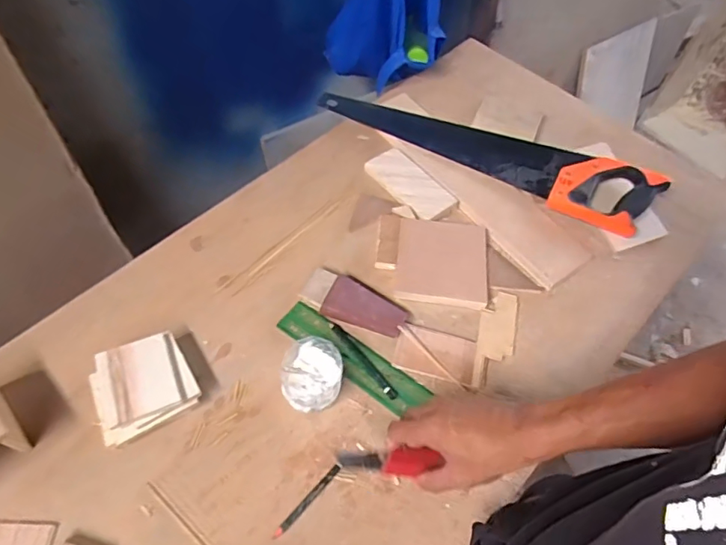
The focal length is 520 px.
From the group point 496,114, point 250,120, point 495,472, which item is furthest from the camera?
point 250,120

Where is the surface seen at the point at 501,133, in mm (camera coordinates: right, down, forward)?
(216, -217, 814)

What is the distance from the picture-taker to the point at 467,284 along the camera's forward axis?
2.220 ft

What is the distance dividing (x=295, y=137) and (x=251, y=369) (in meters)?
0.628

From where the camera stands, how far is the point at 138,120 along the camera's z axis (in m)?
0.917

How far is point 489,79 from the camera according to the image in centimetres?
89.2

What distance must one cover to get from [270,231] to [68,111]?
40.7 cm

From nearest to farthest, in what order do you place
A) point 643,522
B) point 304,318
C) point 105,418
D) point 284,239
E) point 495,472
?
1. point 643,522
2. point 495,472
3. point 105,418
4. point 304,318
5. point 284,239

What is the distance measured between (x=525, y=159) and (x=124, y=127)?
2.211ft

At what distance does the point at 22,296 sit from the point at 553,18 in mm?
1385

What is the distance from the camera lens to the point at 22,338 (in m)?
0.597

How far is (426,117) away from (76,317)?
57.4 cm

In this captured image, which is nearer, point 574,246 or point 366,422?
point 366,422

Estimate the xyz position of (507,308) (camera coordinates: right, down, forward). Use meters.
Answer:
(0.184, 0.045, 0.662)

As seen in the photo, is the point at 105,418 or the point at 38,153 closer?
the point at 105,418

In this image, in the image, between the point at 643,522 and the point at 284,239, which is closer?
the point at 643,522

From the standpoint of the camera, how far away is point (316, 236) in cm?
72.1

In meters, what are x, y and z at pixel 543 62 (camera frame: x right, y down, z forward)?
(0.529, -0.617, 1.530)

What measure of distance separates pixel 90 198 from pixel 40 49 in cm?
22.2

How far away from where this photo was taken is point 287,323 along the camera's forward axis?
0.644 meters

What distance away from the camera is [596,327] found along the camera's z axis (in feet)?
2.180

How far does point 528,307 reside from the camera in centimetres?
66.7

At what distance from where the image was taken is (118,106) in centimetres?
88.2
